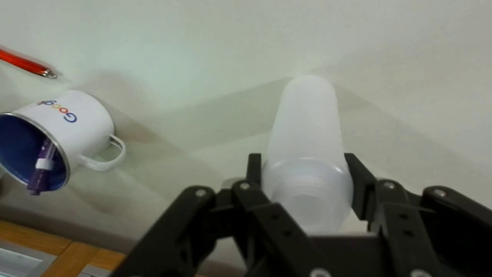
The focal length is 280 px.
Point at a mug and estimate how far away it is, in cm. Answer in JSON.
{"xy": [70, 119], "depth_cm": 31.0}
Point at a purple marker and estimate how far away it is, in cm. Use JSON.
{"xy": [45, 164], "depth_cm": 31.8}
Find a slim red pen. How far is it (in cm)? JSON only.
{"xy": [19, 62], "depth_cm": 34.0}
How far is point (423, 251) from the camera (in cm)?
7.8
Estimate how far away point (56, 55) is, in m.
0.337
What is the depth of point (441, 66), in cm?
25.2
